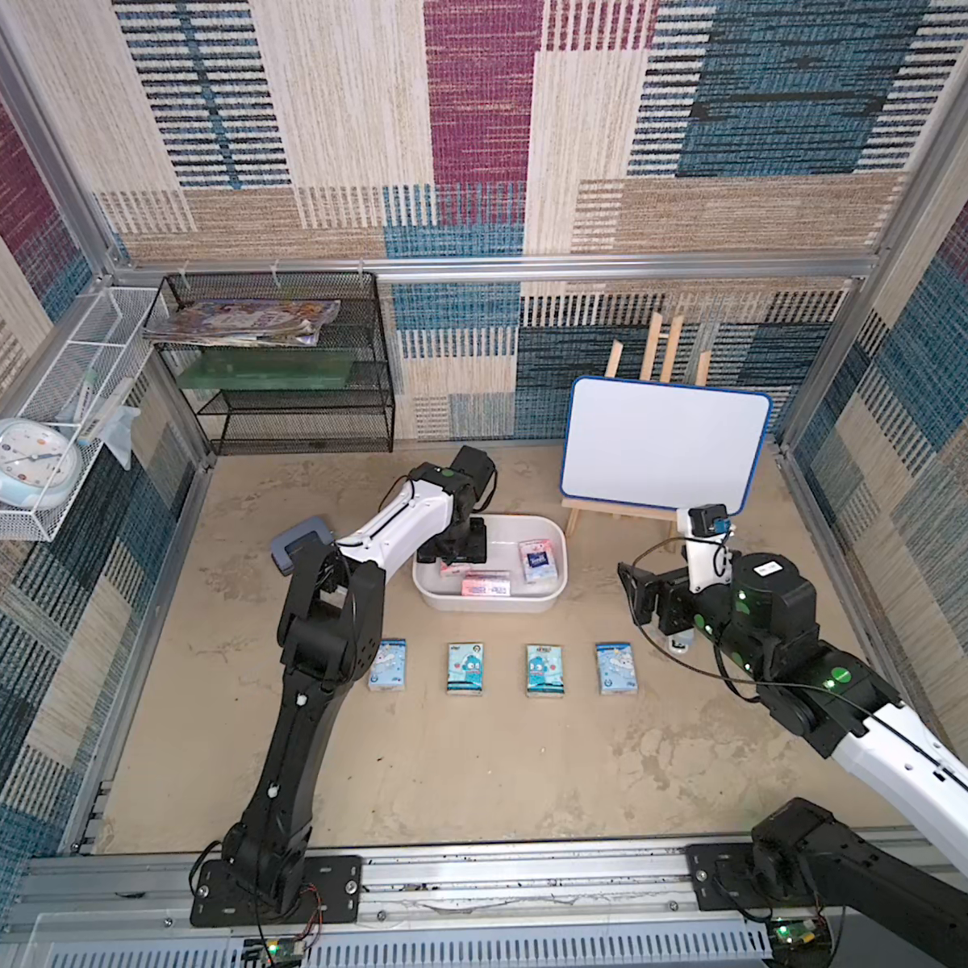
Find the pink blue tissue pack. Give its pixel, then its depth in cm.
(539, 563), 101.5 cm
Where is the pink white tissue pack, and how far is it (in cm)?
(472, 586), 92.7 cm
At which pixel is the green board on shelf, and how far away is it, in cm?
(210, 367), 101.7 cm
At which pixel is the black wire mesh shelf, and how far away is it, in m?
(284, 362), 1.085 m
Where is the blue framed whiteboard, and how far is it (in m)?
(623, 440), 0.954 m
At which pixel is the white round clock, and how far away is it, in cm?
(29, 463), 68.6 cm
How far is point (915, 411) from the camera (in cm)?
91.4
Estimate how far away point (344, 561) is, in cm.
62.7
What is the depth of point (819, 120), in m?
0.815
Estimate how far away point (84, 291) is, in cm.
90.7
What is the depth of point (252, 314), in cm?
92.4
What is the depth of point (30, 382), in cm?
76.7
